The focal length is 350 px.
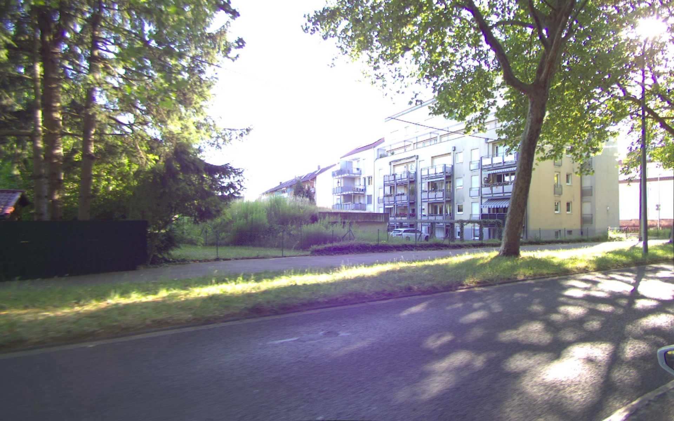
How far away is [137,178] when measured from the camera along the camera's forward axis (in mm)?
11107

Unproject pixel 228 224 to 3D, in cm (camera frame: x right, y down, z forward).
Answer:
(-663, 64, 2058)

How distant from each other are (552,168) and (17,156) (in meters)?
39.0

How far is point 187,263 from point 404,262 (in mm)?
7377

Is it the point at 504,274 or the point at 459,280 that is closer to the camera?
the point at 459,280

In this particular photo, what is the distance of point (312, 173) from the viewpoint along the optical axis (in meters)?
71.3

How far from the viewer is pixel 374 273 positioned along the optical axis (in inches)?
340

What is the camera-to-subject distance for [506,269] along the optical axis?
8875 millimetres

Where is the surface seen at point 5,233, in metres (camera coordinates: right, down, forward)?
(-9.70, 0.58, 10.02)

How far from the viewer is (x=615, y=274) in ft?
29.3

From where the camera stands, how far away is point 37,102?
36.9 feet

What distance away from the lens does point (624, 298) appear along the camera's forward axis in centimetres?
642

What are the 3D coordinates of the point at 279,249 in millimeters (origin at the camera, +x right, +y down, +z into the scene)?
(-2913, 1710, 16928)

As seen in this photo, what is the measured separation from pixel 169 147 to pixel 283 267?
5.17 metres

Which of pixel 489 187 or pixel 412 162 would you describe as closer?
pixel 489 187

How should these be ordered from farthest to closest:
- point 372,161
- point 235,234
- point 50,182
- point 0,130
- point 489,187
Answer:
point 372,161 > point 489,187 > point 235,234 > point 50,182 > point 0,130

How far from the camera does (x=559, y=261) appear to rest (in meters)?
10.2

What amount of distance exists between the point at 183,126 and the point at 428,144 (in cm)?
3512

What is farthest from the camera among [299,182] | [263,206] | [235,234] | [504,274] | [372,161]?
[299,182]

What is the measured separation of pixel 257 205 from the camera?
20327mm

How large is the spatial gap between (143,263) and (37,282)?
3191mm

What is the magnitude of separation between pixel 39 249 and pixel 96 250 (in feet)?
4.56

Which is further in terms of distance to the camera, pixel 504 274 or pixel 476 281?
pixel 504 274
